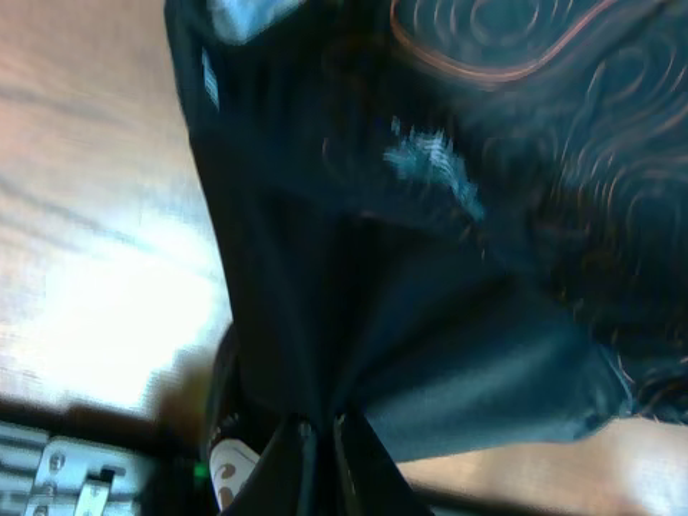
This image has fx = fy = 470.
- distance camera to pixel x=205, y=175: 29.1 centimeters
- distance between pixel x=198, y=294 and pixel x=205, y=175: 8.3 centimeters
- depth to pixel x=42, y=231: 28.6 centimeters
